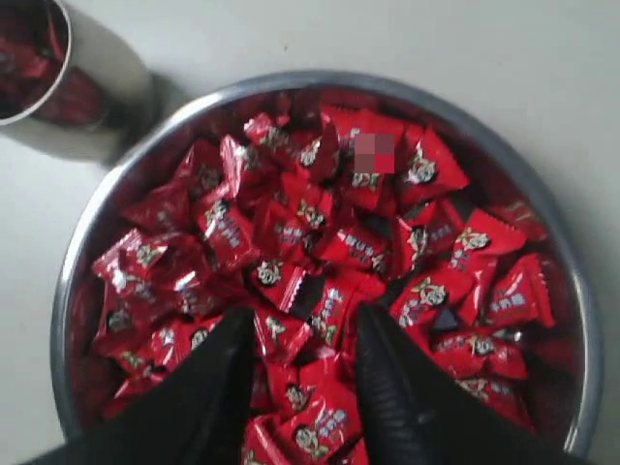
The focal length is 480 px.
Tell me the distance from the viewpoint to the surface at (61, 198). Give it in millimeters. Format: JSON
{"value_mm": 282}

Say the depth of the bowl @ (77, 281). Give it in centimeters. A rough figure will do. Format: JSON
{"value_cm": 23}

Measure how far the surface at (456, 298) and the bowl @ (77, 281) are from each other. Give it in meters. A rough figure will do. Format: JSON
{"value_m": 0.17}

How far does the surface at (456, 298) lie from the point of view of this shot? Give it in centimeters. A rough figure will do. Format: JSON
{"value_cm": 20}

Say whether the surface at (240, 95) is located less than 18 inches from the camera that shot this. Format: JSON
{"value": true}

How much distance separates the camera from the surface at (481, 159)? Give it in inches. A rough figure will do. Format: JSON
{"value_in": 8}

